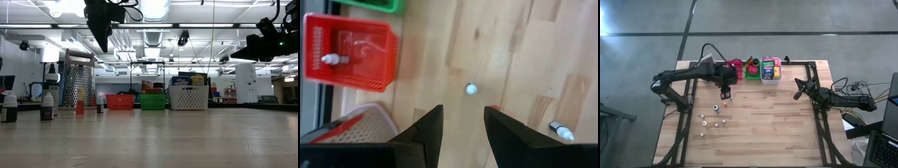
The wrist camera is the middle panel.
The arm's lateral step to align the jaws with the small pale bottle at (471, 88) is 25 millimeters right.
Along the tool axis, the small pale bottle at (471, 88) sits beyond the tool tip by 140 millimeters.
